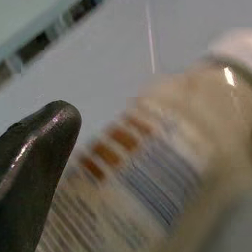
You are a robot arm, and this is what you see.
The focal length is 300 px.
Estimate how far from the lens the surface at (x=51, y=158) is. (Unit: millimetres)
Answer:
approximately 85 millimetres
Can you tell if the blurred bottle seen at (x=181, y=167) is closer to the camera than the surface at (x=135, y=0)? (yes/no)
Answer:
yes
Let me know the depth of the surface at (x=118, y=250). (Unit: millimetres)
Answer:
approximately 97 millimetres
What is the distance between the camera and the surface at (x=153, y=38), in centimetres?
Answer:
approximately 21.1 centimetres
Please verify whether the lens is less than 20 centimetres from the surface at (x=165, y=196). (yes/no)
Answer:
yes
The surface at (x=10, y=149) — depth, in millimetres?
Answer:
approximately 70 millimetres
